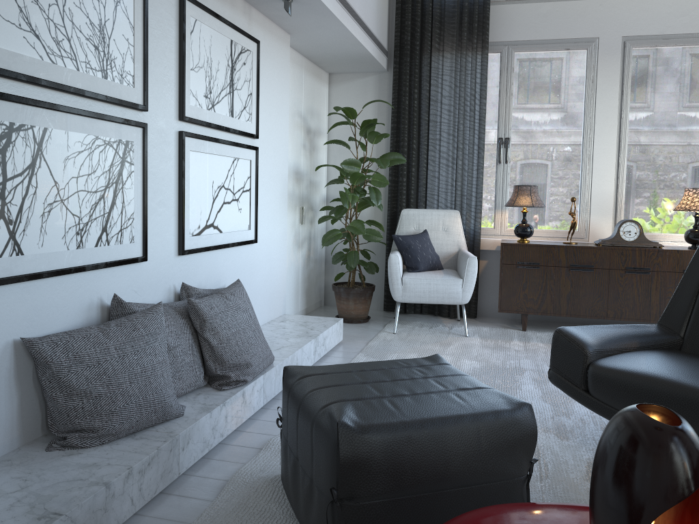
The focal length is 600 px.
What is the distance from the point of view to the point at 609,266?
397 centimetres

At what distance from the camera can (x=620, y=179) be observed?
4367 mm

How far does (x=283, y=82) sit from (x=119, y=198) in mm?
1765

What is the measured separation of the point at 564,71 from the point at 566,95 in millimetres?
180

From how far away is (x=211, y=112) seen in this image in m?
2.76

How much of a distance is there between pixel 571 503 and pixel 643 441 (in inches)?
21.4

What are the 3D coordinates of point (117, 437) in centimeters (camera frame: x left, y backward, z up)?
(69, -180, -59)

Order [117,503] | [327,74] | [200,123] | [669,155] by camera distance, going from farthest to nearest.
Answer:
[327,74], [669,155], [200,123], [117,503]

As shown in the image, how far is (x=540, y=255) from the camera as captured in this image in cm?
407

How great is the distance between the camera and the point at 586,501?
5.94ft

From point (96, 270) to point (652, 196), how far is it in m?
3.83

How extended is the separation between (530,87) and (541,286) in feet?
4.96

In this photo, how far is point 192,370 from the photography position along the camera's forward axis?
224cm

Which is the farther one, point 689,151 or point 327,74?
point 327,74

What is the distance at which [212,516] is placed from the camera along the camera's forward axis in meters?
1.68

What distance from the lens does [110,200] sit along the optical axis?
209 cm

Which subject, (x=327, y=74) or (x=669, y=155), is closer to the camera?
(x=669, y=155)

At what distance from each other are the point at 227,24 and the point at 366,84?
2072 mm

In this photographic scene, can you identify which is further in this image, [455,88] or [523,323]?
[455,88]

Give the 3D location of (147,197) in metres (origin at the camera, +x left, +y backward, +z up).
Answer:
(0.78, -2.33, 0.16)

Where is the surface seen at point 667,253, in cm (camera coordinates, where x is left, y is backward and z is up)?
(-204, -387, -10)

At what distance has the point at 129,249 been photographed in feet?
7.23

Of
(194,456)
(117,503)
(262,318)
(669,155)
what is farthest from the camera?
(669,155)
